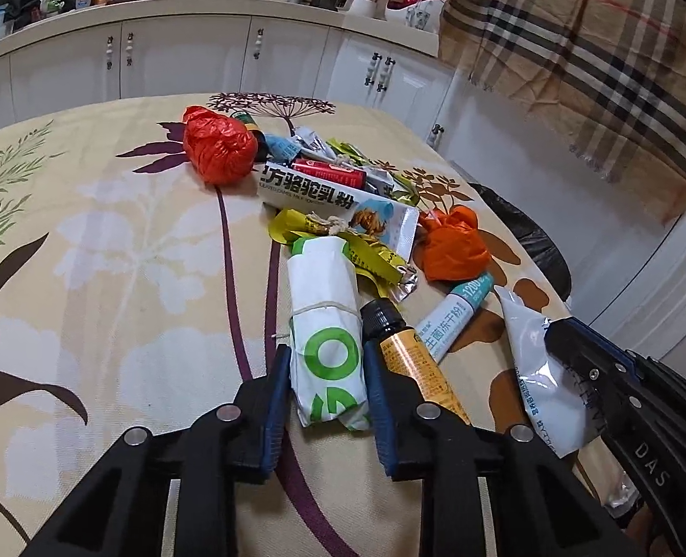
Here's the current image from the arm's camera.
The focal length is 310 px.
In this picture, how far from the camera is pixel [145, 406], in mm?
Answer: 96
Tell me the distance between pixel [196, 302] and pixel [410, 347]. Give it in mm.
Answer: 99
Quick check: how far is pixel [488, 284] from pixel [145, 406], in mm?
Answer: 190
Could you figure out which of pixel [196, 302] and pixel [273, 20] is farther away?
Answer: pixel [273, 20]
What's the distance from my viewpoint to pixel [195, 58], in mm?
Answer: 762
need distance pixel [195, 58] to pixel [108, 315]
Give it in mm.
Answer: 1058
